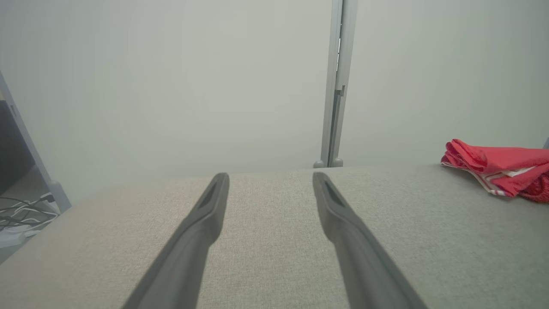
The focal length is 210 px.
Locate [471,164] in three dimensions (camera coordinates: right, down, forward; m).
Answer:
(0.353, 0.000, 0.363)

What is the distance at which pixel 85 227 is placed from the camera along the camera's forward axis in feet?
0.983

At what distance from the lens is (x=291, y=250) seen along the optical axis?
0.802 feet

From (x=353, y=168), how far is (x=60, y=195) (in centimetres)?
96.5

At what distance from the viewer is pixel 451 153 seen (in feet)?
1.381

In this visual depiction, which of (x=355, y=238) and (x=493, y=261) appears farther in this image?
(x=493, y=261)

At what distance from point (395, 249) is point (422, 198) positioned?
0.446ft

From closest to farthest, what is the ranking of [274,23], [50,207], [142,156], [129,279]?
[129,279], [274,23], [142,156], [50,207]

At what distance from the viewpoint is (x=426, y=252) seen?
0.231 m

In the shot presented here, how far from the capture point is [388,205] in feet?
1.016

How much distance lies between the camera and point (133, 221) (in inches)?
12.06

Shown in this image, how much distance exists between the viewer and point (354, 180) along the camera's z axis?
0.385 m

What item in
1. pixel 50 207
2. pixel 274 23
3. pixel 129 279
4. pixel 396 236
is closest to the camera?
pixel 129 279

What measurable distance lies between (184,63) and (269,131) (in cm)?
31.6

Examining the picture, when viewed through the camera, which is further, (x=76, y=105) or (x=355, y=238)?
(x=76, y=105)

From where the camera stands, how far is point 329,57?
0.633 meters

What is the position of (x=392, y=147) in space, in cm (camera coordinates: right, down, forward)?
(44.3, -6.4, 77.9)

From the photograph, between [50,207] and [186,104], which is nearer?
[186,104]

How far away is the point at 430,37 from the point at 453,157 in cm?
46.4

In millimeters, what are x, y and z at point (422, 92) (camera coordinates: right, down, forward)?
(508, -247, 705)

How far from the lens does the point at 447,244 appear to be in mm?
238

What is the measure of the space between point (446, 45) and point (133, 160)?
1090mm

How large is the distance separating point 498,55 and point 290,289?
3.355ft
